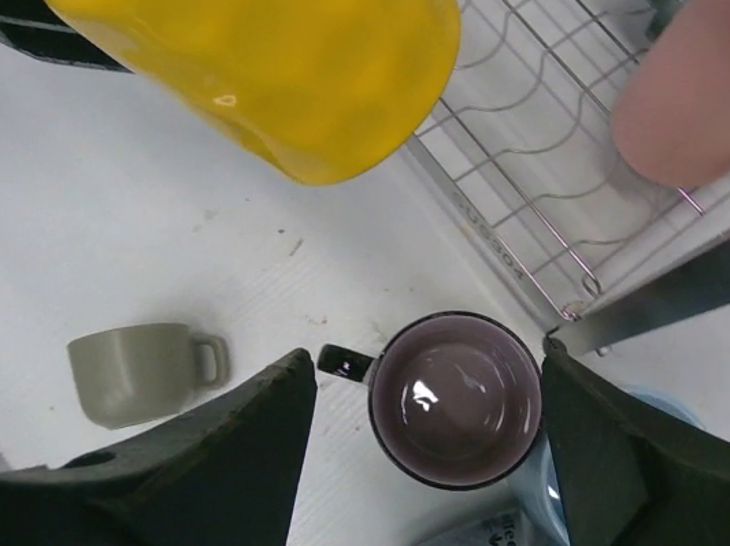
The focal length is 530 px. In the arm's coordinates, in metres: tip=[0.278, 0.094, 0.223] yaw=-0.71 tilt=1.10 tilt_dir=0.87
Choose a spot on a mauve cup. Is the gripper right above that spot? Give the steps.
Mauve cup: at (454, 383)
Where the gripper would land: (433, 393)
Error right in the image ≈ 0.013 m
Error up in the image ≈ 0.006 m
Image right, in the arm's axes = (cos(yaw), sin(yaw)) = (cos(-0.71), sin(-0.71)) = (0.758, -0.652)
Image up, in the arm's axes = (-sin(yaw), cos(yaw)) = (0.652, 0.758)
Move = error right × image right + error up × image up = 0.013 × (0.758, -0.652) + 0.006 × (0.652, 0.758) = (0.014, -0.004) m
Target = tip + move = (0.278, 0.094) + (0.014, -0.004) = (0.292, 0.090) m
Distance to move = √(0.014² + (-0.004)²) = 0.015 m
Lined up (within 0.02 m)? 0.015 < 0.02, so yes
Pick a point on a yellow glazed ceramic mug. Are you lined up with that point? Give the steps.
Yellow glazed ceramic mug: at (317, 65)
Where the gripper would land: (433, 393)
Error right in the image ≈ -0.028 m
Error up in the image ≈ 0.072 m
Image right, in the arm's axes = (cos(yaw), sin(yaw)) = (cos(-0.71), sin(-0.71)) = (0.758, -0.652)
Image up, in the arm's axes = (-sin(yaw), cos(yaw)) = (0.652, 0.758)
Move = error right × image right + error up × image up = -0.028 × (0.758, -0.652) + 0.072 × (0.652, 0.758) = (0.026, 0.073) m
Target = tip + move = (0.278, 0.094) + (0.026, 0.073) = (0.304, 0.167) m
Distance to move = √(0.026² + 0.073²) = 0.077 m
Lined up (within 0.02 m)? 0.077 ≥ 0.02, so no
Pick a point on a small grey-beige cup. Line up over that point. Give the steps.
Small grey-beige cup: at (137, 375)
Where the gripper would land: (433, 393)
Error right in the image ≈ -0.167 m
Error up in the image ≈ 0.007 m
Image right, in the arm's axes = (cos(yaw), sin(yaw)) = (cos(-0.71), sin(-0.71)) = (0.758, -0.652)
Image up, in the arm's axes = (-sin(yaw), cos(yaw)) = (0.652, 0.758)
Move = error right × image right + error up × image up = -0.167 × (0.758, -0.652) + 0.007 × (0.652, 0.758) = (-0.122, 0.114) m
Target = tip + move = (0.278, 0.094) + (-0.122, 0.114) = (0.156, 0.208) m
Distance to move = √((-0.122)² + 0.114²) = 0.167 m
Lined up already (within 0.02 m)? 0.167 ≥ 0.02, so no
